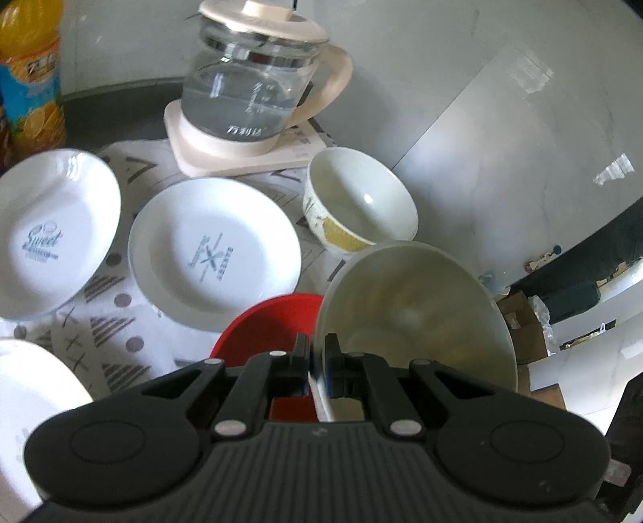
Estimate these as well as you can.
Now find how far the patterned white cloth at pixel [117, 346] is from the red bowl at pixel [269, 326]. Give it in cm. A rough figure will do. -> 14 centimetres
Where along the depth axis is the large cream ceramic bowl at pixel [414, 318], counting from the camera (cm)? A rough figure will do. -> 21 centimetres
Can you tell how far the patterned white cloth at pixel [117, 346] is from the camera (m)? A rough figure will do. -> 0.21 metres
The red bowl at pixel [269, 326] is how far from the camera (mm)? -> 237 millimetres
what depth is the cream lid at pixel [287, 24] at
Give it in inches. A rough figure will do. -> 9 inches
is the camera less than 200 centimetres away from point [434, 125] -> Yes
